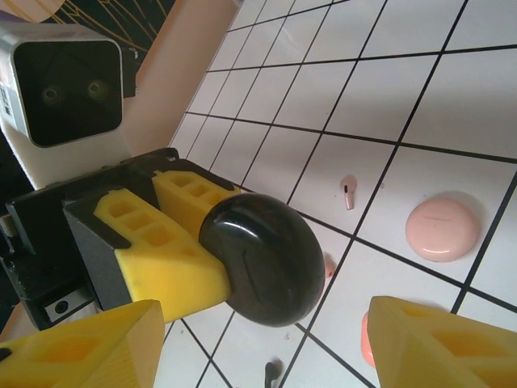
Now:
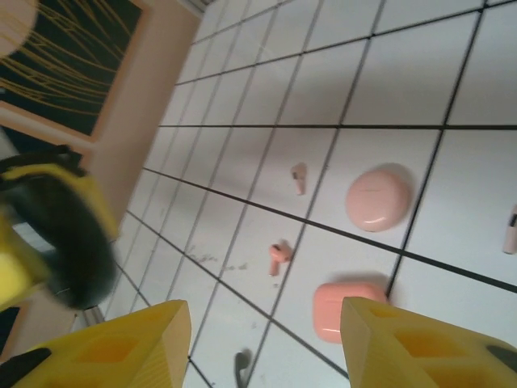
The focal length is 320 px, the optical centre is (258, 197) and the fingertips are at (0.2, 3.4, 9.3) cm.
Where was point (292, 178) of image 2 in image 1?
[341, 190]
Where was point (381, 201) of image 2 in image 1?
[447, 232]
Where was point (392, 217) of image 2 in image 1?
[458, 249]
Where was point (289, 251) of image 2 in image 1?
[333, 266]
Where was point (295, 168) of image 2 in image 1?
[345, 181]
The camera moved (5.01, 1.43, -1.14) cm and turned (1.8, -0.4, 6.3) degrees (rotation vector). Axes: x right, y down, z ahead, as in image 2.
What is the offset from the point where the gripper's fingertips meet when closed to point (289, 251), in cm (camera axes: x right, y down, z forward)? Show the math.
In image 1: (333, 266)
Lens distortion: small
With the camera's turn undone = (333, 266) rotated by (-1.8, 0.4, -6.3) degrees = (344, 268)
Disparity in x = 344 - 289 = 55 px
Pixels from centre = 344 - 258 = 86 px
Depth = (focal length * move right - pixels from centre * move ahead) / disparity = (320 * 5.01 - 86 * (-1.14)) / 55 = (1603.2 - (-98.04)) / 55 = 1701.24 / 55 = 30.9 cm
Right of the camera = (x - centre x) * depth / focal length = (289 - 258) * 30.9 / 320 = 3.0 cm
Down from the camera = (y - centre y) * depth / focal length = (251 - 197) * 30.9 / 320 = 5.2 cm
Offset = (right, down, depth) - fingertips = (3.0, 5.2, 30.9) - (0.2, 3.4, 9.3) = (2.8, 1.8, 21.6) cm
Between the fingers? no
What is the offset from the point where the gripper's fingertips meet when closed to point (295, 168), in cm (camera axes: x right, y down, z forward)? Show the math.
In image 1: (345, 181)
Lens distortion: small
With the camera's turn undone = (345, 181) rotated by (-1.8, 0.4, -6.3) degrees = (346, 181)
Disparity in x = 346 - 295 = 51 px
Pixels from centre = 346 - 258 = 88 px
Depth = (focal length * move right - pixels from centre * move ahead) / disparity = (320 * 5.01 - 88 * (-1.14)) / 51 = (1603.2 - (-100.32)) / 51 = 1703.52 / 51 = 33.4 cm
Right of the camera = (x - centre x) * depth / focal length = (295 - 258) * 33.4 / 320 = 3.9 cm
Down from the camera = (y - centre y) * depth / focal length = (168 - 197) * 33.4 / 320 = -3.0 cm
Offset = (right, down, depth) - fingertips = (3.9, -3.0, 33.4) - (0.2, 3.4, 9.3) = (3.7, -6.4, 24.1) cm
Between the fingers? no
